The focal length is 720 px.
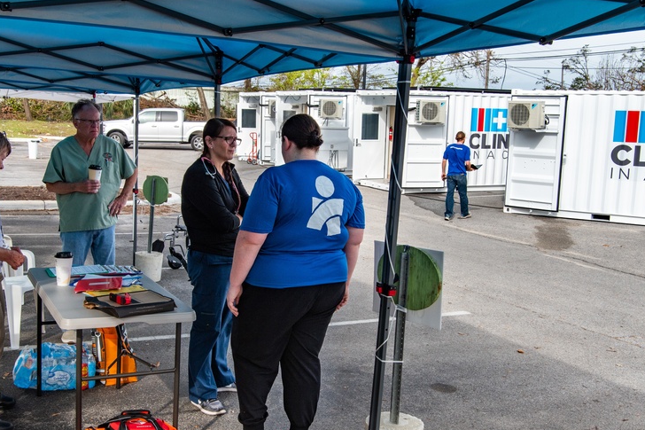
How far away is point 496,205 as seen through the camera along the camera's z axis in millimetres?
16879

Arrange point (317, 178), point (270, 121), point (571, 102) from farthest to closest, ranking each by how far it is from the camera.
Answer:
point (270, 121)
point (571, 102)
point (317, 178)

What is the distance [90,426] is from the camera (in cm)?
425

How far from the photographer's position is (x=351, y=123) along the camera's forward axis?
21.1 m

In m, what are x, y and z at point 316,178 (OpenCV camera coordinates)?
(-0.03, -0.18, 3.56)

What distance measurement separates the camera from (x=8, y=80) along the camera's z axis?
8378 millimetres

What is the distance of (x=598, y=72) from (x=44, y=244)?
105ft

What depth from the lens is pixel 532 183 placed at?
598 inches

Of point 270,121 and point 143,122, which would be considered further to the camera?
point 143,122

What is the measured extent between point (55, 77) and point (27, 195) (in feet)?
25.9

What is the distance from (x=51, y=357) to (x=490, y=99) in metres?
15.6

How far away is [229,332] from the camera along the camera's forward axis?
479cm

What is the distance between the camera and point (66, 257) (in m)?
4.24

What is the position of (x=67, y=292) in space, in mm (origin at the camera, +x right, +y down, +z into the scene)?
(-1461, 443, 4110)

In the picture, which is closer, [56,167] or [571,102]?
[56,167]

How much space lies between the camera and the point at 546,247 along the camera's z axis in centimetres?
1185

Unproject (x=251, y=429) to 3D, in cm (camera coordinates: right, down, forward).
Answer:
(-39, 117, 389)

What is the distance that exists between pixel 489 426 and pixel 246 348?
1.82 m

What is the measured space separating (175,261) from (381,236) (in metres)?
4.40

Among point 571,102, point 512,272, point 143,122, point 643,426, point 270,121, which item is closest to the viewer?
point 643,426

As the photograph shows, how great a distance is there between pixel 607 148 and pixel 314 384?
12.0 metres

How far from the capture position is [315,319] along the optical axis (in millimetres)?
3703

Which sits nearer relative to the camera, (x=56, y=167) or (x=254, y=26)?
(x=254, y=26)
